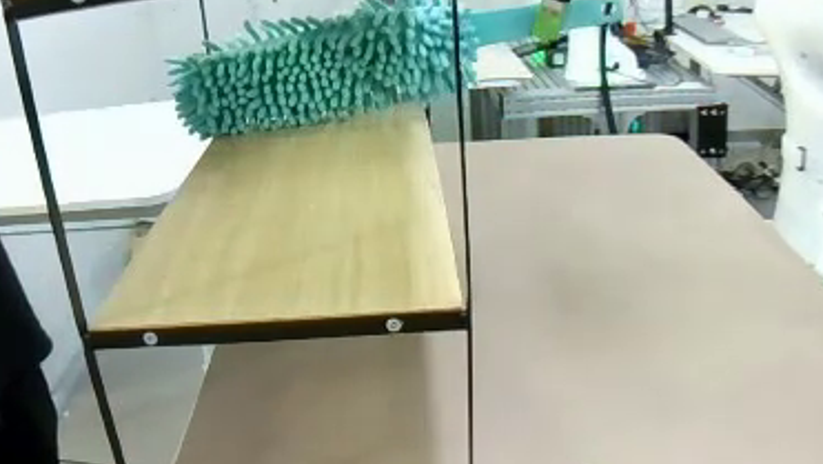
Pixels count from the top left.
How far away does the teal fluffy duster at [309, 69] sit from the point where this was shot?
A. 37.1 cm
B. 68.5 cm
B
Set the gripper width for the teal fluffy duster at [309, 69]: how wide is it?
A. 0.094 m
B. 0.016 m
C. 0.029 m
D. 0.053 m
A
